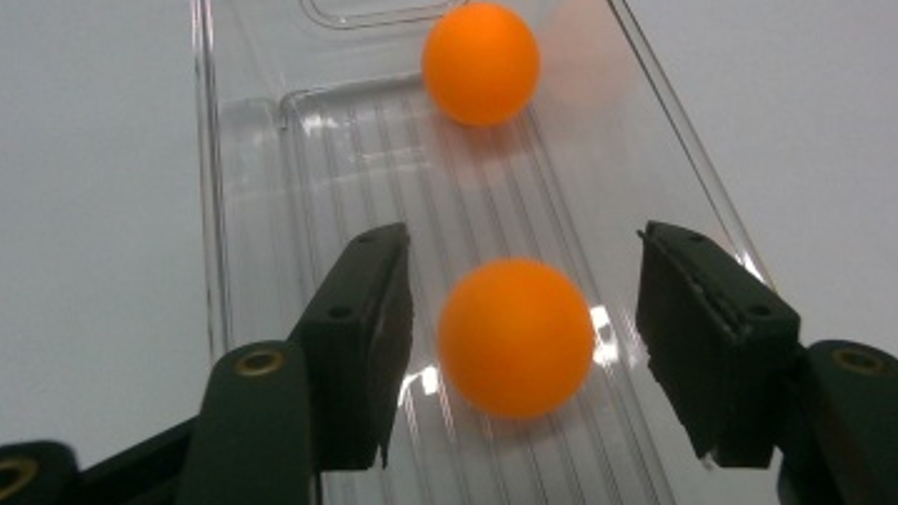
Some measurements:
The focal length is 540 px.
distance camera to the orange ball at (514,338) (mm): 132
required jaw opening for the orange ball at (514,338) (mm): 40
